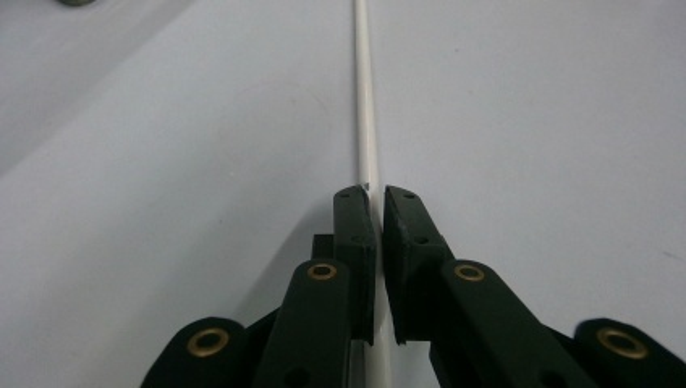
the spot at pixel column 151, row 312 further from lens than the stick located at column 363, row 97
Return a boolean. False
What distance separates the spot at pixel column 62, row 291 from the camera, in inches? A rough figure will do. About 4 inches from the camera.
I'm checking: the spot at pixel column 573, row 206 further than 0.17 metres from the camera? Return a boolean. False
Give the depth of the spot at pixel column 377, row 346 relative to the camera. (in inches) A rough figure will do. I'd estimate 3 inches.
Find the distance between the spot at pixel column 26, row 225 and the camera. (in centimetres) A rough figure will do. Looks like 11 centimetres.
